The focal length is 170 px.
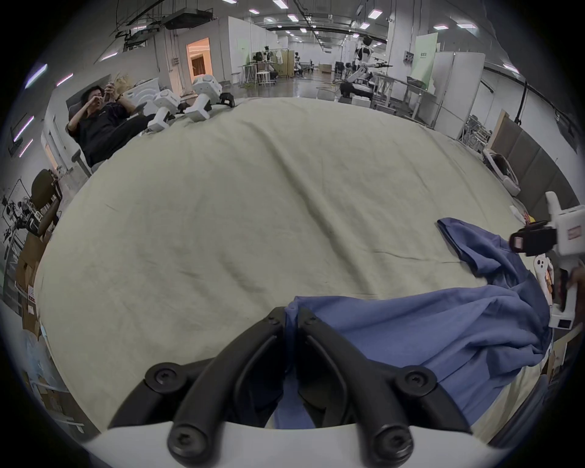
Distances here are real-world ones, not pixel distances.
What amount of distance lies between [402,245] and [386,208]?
0.202ft

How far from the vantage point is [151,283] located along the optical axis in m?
0.15

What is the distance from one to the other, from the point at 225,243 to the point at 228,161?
18.0 centimetres

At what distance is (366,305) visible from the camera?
0.14 metres

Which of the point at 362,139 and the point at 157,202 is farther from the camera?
the point at 362,139

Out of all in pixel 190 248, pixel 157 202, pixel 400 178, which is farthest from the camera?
pixel 400 178

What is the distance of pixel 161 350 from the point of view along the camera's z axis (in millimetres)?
110

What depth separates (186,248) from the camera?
6.98 inches

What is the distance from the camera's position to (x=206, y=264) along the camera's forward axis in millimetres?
167

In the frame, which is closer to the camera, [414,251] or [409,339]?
[409,339]

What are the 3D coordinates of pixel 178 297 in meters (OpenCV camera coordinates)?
(-0.116, 0.064, 0.144)

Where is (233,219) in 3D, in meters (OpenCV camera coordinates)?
(-0.072, -0.019, 0.203)

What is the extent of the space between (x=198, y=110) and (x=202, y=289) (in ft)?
2.05

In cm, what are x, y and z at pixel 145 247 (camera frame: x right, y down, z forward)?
(-19.6, 1.6, 17.6)

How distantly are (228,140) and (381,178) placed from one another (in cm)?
33.0

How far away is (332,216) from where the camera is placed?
0.679ft

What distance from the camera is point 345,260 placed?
0.567ft

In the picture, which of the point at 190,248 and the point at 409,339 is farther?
the point at 190,248

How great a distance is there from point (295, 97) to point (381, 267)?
0.82 m

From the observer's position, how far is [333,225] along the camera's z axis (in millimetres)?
199

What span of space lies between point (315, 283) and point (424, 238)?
0.17 metres

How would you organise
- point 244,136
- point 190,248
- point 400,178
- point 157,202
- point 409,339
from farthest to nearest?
point 244,136, point 400,178, point 157,202, point 190,248, point 409,339

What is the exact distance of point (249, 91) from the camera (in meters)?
3.27
